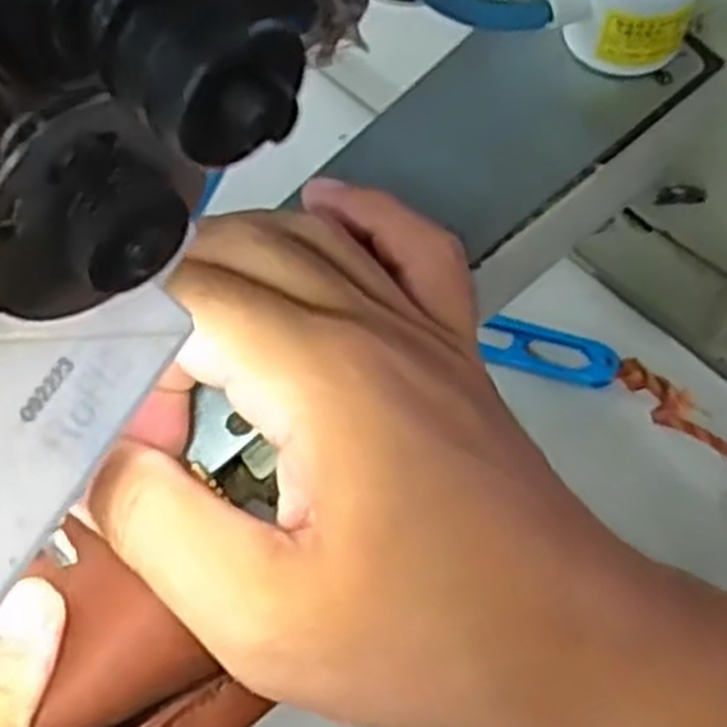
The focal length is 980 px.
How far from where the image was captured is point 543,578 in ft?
0.62

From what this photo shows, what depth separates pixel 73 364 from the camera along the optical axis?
120 millimetres

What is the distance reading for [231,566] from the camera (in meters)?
0.19

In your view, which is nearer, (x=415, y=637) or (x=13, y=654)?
(x=415, y=637)

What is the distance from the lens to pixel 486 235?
265mm

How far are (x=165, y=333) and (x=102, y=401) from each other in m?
0.01

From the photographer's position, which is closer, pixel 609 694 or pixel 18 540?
pixel 18 540

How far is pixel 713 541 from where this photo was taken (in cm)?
36.5

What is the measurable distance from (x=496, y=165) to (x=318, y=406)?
11.8 cm

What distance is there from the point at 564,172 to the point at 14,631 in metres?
0.18

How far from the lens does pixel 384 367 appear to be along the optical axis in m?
0.19

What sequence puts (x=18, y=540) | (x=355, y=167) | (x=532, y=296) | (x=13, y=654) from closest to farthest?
(x=18, y=540), (x=13, y=654), (x=355, y=167), (x=532, y=296)

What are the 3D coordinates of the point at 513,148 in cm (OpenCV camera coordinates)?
(4.3, -6.2, 27.8)

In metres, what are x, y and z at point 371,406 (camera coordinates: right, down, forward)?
(0.002, 0.008, 0.189)

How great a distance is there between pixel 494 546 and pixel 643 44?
15.9 centimetres

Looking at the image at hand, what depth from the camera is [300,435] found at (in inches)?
7.52

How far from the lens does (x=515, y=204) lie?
26.9 cm

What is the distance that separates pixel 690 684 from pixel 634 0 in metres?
0.17

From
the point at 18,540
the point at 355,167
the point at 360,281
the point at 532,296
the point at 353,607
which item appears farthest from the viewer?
the point at 532,296

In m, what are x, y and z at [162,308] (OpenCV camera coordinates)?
(-0.026, -0.007, 0.127)

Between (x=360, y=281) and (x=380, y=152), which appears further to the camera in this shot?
(x=380, y=152)

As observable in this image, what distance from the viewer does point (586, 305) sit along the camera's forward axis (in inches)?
16.04

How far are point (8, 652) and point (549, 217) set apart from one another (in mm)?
172
